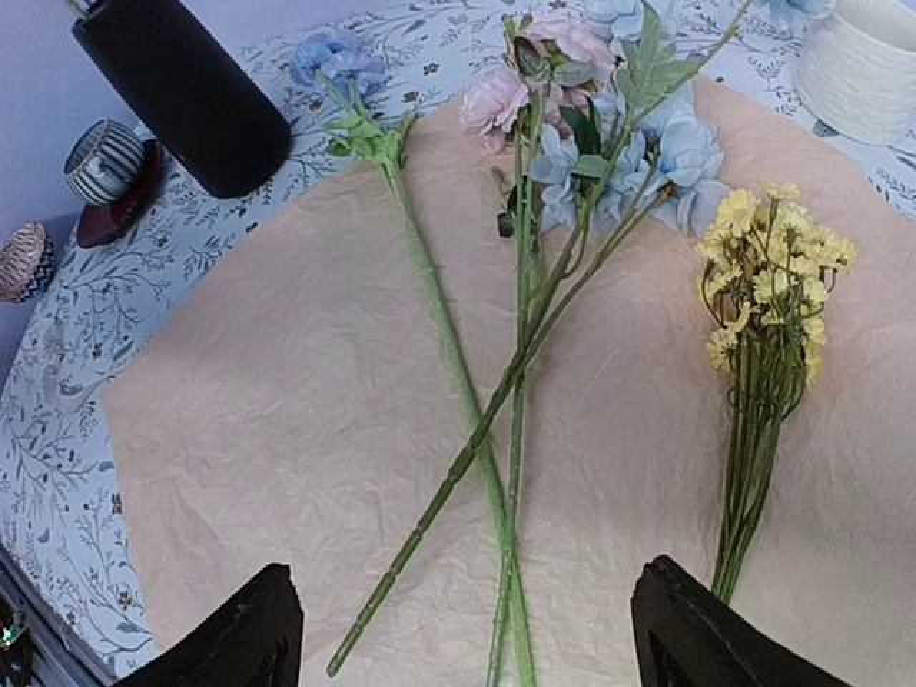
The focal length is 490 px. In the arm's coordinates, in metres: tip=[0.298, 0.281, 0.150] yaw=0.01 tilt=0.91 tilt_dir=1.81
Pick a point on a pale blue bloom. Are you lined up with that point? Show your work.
Pale blue bloom: pixel (551, 168)
Where the gripper would land if lowered straight down: (547, 567)
Offset right in the image ≈ 0.027 m
Offset up in the image ≈ 0.205 m
Image right, in the arm's axes = (cos(yaw), sin(yaw)) = (cos(0.01), sin(0.01)) = (1.000, 0.010)
Image up, in the arm's axes = (-sin(yaw), cos(yaw)) = (-0.010, 1.000)
Move = offset right * image right + offset up * image up = 0.027 * (1.000, 0.010) + 0.205 * (-0.010, 1.000) = (0.025, 0.205) m
Target = tip + move = (0.298, 0.281) + (0.025, 0.205) = (0.323, 0.486) m
Distance to move = sqrt(0.025^2 + 0.205^2) = 0.207 m
Lined up (within 0.02 m)? 0.207 >= 0.02, so no
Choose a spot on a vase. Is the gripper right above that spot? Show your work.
Vase: pixel (163, 63)
Where the gripper would land if lowered straight down: (547, 567)
Offset right in the image ≈ -0.213 m
Offset up in the image ≈ 0.305 m
Image right, in the arm's axes = (cos(yaw), sin(yaw)) = (cos(0.01), sin(0.01)) = (1.000, 0.010)
Image up, in the arm's axes = (-sin(yaw), cos(yaw)) = (-0.010, 1.000)
Move = offset right * image right + offset up * image up = -0.213 * (1.000, 0.010) + 0.305 * (-0.010, 1.000) = (-0.216, 0.303) m
Target = tip + move = (0.298, 0.281) + (-0.216, 0.303) = (0.082, 0.584) m
Distance to move = sqrt((-0.216)^2 + 0.303^2) = 0.372 m
Lined up (within 0.02 m)? 0.372 >= 0.02, so no
